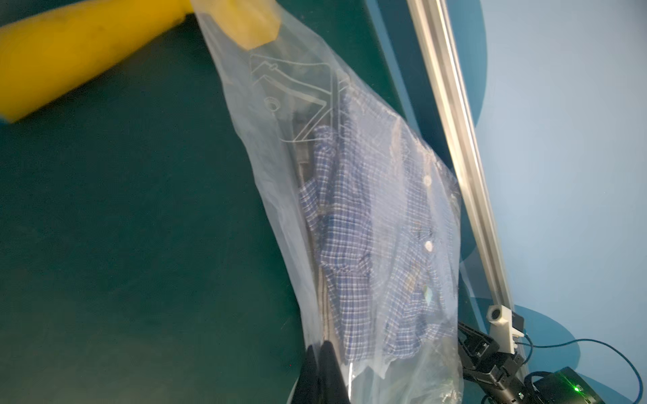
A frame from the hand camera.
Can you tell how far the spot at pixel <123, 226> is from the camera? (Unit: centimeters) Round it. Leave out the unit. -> 13
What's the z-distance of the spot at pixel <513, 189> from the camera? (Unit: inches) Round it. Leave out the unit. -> 15
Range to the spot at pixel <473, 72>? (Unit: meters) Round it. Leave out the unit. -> 0.31
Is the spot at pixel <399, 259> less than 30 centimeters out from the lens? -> Yes.
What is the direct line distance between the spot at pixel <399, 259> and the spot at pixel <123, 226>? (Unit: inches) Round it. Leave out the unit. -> 9
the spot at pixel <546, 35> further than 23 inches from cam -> No.
